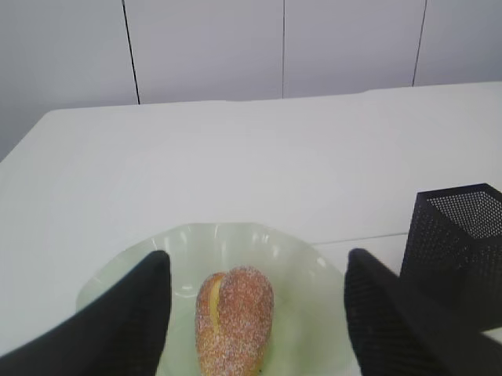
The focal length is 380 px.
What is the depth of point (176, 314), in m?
0.359
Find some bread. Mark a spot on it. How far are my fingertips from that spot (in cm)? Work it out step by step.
Where the fingertips would meet: at (259, 276), depth ≈ 12.0 cm
Bread: at (234, 309), depth ≈ 28.7 cm
Forward = object depth − fingertip depth = 28.7 − 12.0 = 16.7 cm
Right of the fingertips ≈ -1.5 cm
Down from the fingertips ≈ 6.8 cm
Straight-line distance = √(forward² + right² + down²) = √(16.7² + (-1.5)² + 6.8²) = 18.1 cm
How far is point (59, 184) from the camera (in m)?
0.609
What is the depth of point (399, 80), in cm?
110.0
